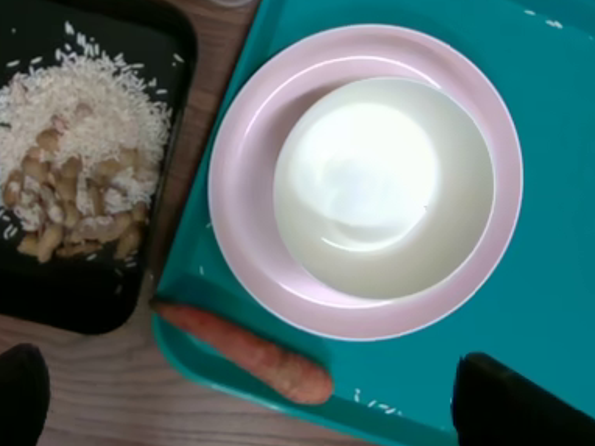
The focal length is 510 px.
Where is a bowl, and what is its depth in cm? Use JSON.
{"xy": [383, 169], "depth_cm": 30.8}
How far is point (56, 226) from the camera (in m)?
0.298
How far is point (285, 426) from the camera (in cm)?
33.8
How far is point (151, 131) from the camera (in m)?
0.304
